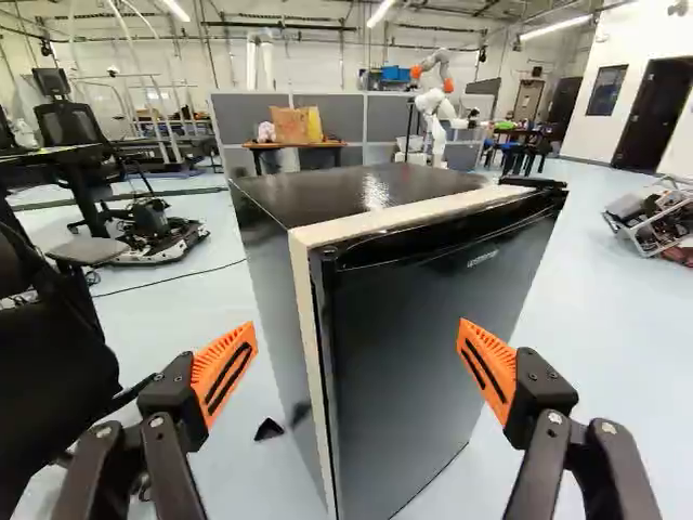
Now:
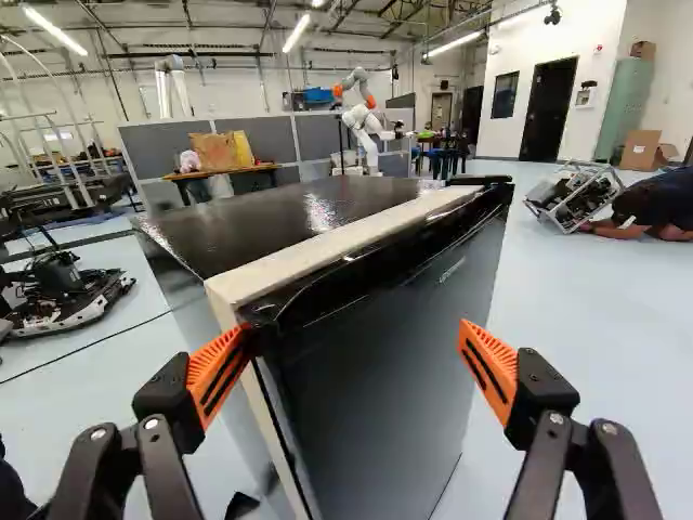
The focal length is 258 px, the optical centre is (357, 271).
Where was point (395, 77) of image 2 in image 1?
[482, 59]
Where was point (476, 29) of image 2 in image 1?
[585, 13]
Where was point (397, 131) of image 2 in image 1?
[472, 120]
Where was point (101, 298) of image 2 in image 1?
[182, 242]
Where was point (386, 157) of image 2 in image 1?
[453, 146]
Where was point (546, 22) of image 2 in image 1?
[669, 12]
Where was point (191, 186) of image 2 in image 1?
[264, 156]
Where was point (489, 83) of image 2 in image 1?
[590, 75]
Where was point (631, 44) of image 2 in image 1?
out of view
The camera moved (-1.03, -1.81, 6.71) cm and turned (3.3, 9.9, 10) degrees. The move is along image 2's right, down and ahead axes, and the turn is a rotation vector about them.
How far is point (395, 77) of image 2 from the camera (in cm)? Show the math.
Match in image 1: (482, 59)
Lens distortion: small
Without the rotation = (482, 59) rotated by (-3.3, -9.9, -10) degrees = (394, 80)
Parallax in y = 80 - 77 = 3 px, too small to triangulate
Estimated depth ≈ 708.2 cm
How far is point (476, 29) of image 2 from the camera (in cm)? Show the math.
Match in image 1: (585, 13)
Lens distortion: too large to triangulate
Estimated depth ≈ 617.2 cm
